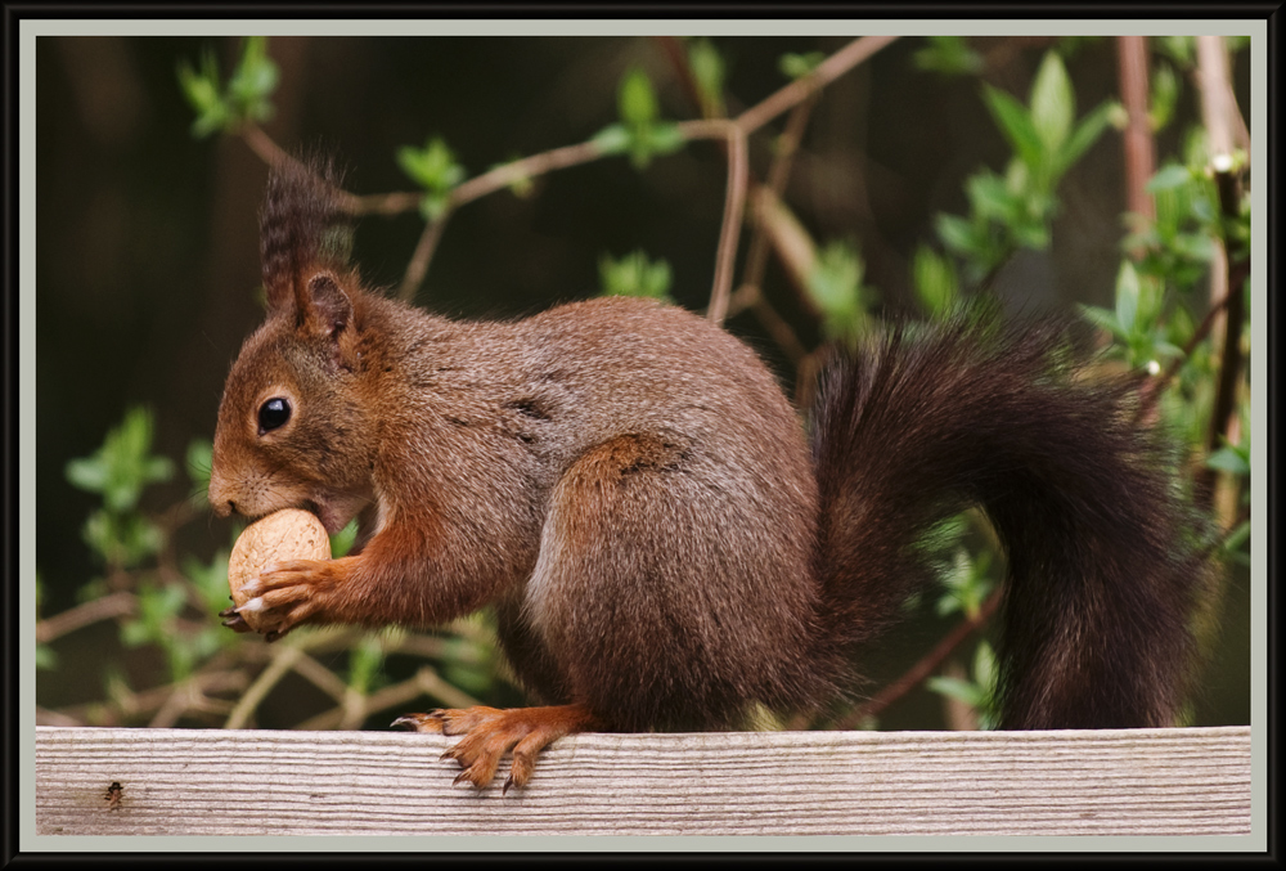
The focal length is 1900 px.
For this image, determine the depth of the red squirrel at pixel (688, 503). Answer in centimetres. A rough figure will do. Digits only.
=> 55
